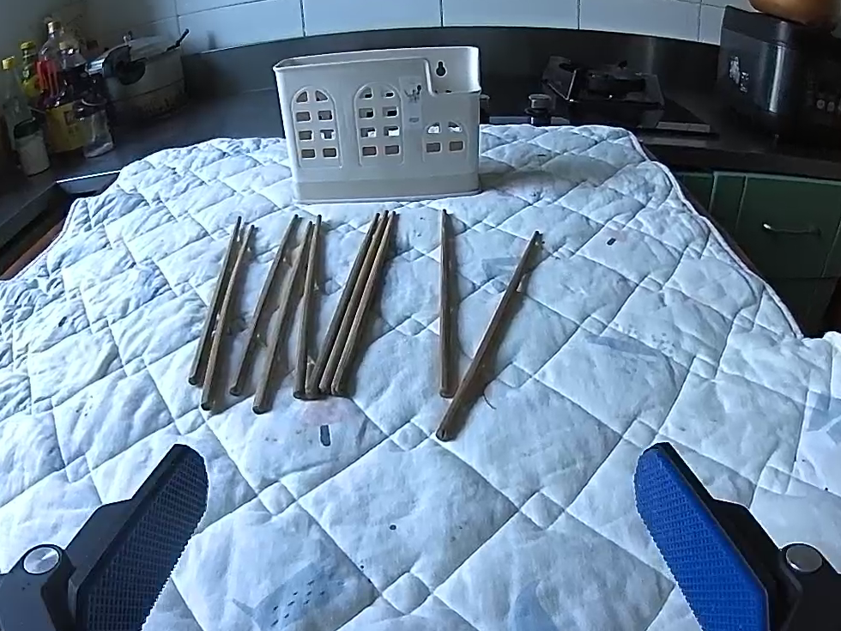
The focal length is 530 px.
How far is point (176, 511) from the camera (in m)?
0.093
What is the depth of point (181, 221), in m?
0.515
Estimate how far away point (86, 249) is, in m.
0.483
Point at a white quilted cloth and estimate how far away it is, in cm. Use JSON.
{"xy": [396, 629], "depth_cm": 18.2}
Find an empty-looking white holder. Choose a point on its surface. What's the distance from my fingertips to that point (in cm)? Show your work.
Where the fingertips would meet: pixel (419, 447), depth: about 12.9 cm
Empty-looking white holder: pixel (377, 125), depth: about 47.7 cm
Forward = object depth - fingertip depth = 47.7 - 12.9 = 34.8 cm
Right of the fingertips: about -3.7 cm
Down from the fingertips: about -20.1 cm
Straight-line distance = sqrt(forward^2 + right^2 + down^2) = sqrt(34.8^2 + (-3.7)^2 + (-20.1)^2) = 40.4 cm
